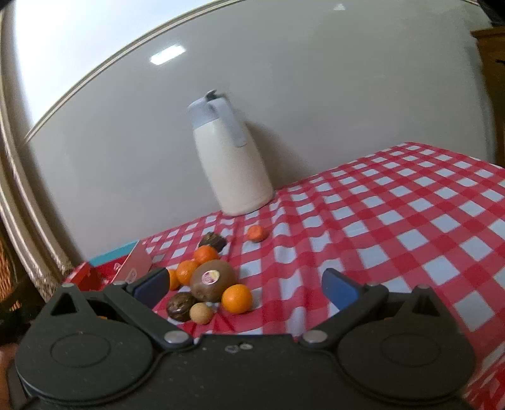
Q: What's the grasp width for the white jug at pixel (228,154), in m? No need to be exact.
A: 0.12 m, roughly.
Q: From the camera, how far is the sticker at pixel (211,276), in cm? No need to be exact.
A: It's 25 cm away.
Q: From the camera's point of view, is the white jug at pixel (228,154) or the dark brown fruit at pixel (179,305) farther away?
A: That would be the white jug.
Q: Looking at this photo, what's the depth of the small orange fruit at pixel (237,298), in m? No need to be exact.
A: Roughly 0.22 m.
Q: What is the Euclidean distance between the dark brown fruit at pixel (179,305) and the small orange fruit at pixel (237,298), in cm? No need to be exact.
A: That's roughly 8 cm.
